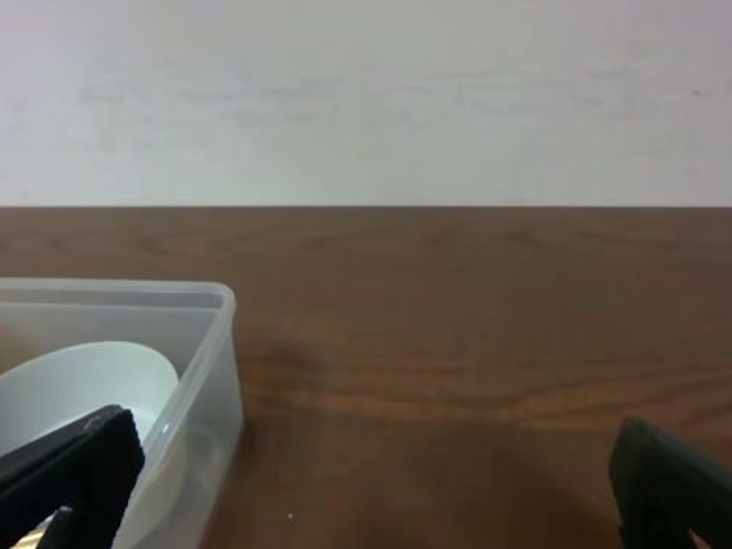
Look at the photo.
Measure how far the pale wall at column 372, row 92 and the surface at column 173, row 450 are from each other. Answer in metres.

Approximately 0.419 metres

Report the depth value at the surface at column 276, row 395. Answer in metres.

Approximately 0.349 metres

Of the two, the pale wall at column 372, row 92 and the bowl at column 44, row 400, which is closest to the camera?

The bowl

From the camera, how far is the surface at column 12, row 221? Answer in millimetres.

Approximately 635 millimetres

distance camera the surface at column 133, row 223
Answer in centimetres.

Approximately 60.0 centimetres

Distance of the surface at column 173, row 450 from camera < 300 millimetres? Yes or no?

Yes

